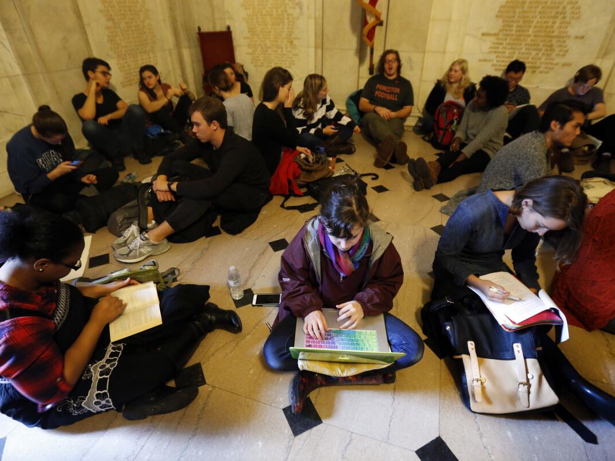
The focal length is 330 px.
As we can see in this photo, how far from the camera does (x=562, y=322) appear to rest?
4.76 ft

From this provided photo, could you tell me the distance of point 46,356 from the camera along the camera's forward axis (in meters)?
1.19

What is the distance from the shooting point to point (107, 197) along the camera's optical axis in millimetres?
2880

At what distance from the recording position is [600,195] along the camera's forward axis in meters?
2.76

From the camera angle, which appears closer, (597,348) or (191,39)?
(597,348)

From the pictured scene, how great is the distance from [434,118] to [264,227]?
318 centimetres

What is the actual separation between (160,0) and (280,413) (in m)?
5.80

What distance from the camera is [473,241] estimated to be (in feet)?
6.06

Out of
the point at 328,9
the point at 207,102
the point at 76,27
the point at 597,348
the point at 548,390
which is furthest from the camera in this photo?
the point at 328,9

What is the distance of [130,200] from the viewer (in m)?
2.96

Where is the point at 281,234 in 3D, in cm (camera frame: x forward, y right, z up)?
(282, -23, -4)

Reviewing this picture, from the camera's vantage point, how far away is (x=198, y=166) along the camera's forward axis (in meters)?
2.79

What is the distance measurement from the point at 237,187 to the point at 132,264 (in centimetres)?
102

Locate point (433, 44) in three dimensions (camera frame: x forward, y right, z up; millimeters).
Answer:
(4681, 1787, 2650)

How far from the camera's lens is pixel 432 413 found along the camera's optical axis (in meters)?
1.59

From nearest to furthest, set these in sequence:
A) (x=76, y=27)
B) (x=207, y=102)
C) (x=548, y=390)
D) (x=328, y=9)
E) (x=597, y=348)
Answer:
(x=548, y=390)
(x=597, y=348)
(x=207, y=102)
(x=76, y=27)
(x=328, y=9)

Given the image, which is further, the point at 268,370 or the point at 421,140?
the point at 421,140

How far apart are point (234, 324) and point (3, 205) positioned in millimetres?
2997

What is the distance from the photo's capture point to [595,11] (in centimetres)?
400

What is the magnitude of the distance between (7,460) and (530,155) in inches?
134

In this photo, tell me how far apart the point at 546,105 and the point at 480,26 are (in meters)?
1.40

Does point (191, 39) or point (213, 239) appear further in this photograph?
point (191, 39)

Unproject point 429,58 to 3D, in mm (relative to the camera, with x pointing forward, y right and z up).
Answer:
(4778, 1774, 2507)
